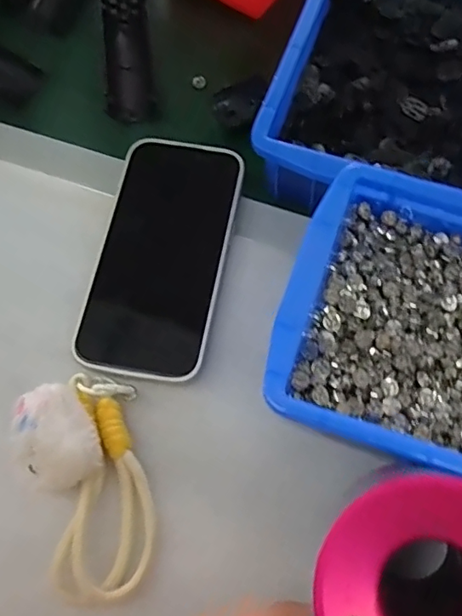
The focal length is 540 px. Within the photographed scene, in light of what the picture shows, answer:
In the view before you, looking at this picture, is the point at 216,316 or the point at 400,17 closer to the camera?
the point at 216,316

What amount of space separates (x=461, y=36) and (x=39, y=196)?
0.29 metres

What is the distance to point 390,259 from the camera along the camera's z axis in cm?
27.8

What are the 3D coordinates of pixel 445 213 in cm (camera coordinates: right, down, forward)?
(11.3, -4.9, 27.7)

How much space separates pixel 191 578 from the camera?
26.1 cm

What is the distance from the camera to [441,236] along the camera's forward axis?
28.0 cm

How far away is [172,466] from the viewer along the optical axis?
0.28 meters

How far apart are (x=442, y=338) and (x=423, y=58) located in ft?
0.61

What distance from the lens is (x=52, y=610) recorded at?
255 mm

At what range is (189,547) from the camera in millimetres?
267

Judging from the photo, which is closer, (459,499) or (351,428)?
(459,499)

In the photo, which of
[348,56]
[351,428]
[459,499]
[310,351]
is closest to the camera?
[459,499]

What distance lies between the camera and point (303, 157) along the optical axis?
29.3 cm

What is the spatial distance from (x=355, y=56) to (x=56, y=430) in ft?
0.93

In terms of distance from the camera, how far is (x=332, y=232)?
0.26 metres

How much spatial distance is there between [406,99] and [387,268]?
13.6 cm

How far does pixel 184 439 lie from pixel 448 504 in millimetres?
152

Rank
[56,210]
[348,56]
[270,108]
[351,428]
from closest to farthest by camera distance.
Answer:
[351,428]
[270,108]
[348,56]
[56,210]

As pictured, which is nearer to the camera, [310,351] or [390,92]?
[310,351]

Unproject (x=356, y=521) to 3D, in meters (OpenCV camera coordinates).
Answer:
(0.043, 0.073, 0.178)

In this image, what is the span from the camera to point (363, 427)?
0.23m

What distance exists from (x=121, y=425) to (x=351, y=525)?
0.14 meters

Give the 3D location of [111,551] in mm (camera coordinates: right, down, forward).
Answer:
(-59, 121, 266)
